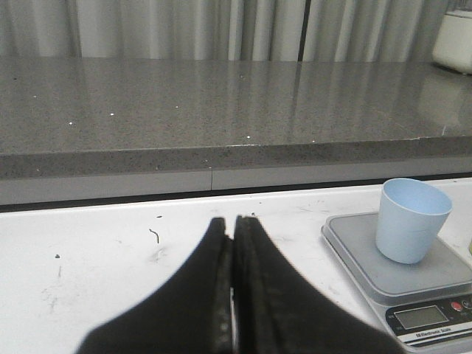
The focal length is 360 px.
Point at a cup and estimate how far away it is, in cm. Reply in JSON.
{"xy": [418, 226], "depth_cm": 40.3}
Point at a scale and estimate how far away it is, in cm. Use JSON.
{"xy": [420, 300], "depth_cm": 41.0}
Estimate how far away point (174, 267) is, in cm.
46.8
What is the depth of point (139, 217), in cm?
55.6
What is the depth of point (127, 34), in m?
1.131
